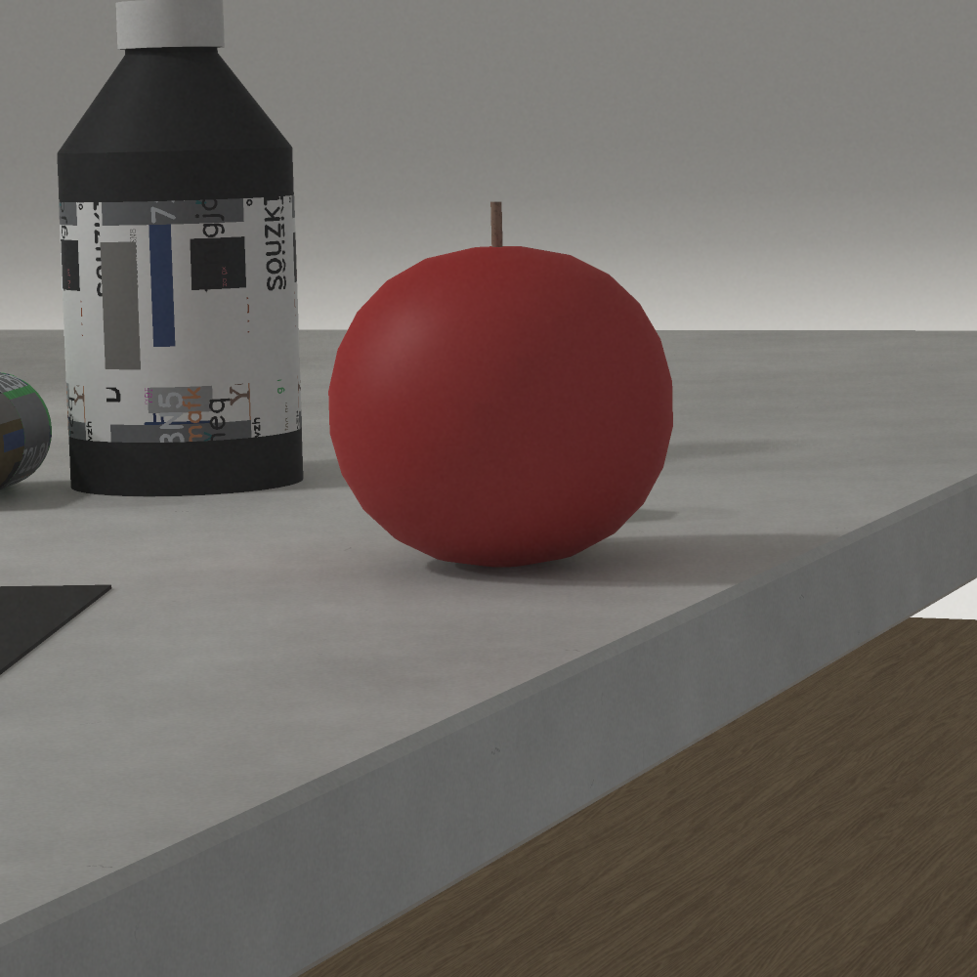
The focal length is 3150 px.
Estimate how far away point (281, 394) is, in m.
0.883
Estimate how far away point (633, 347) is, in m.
0.692
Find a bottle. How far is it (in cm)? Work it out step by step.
Location: (179, 272)
Edge pixels: (61, 251), (295, 243)
Apparent size = √((295 - 61)² + (251 - 243)²) = 234 px
Actual size ≈ 6.5 cm
Distance = focal length × actual size / apparent size = 3150 × 6.5 / 234 = 87.5 cm
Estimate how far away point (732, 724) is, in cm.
423.8
